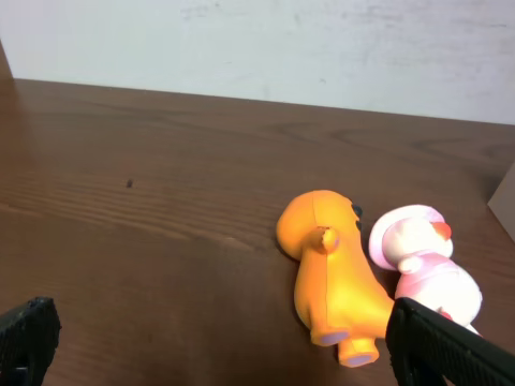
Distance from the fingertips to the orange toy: 16 cm.
